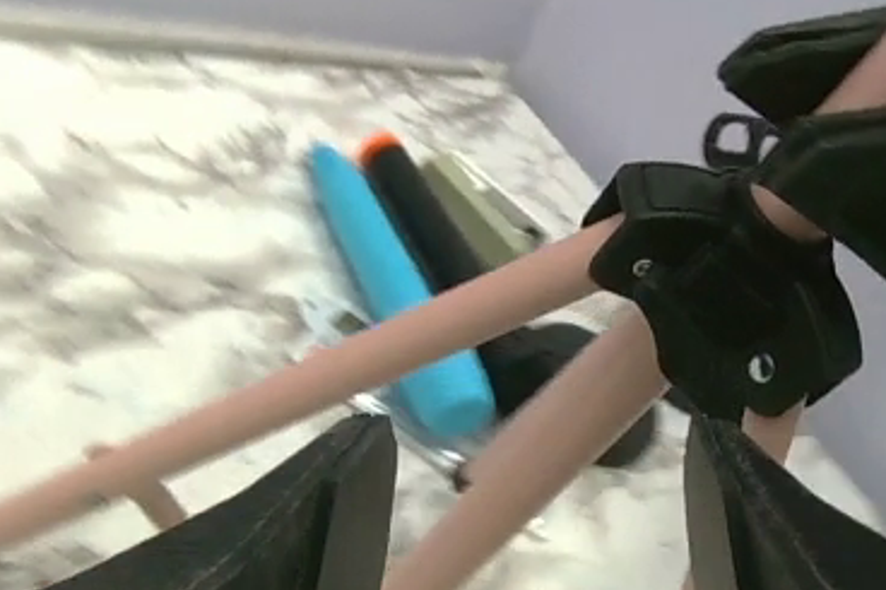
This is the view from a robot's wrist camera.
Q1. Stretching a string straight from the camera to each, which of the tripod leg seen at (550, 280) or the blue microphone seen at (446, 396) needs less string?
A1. the tripod leg

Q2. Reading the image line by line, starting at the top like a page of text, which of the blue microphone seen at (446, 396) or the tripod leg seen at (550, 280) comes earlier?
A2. the tripod leg

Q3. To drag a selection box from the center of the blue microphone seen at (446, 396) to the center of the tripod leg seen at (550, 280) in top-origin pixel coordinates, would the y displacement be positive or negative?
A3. negative

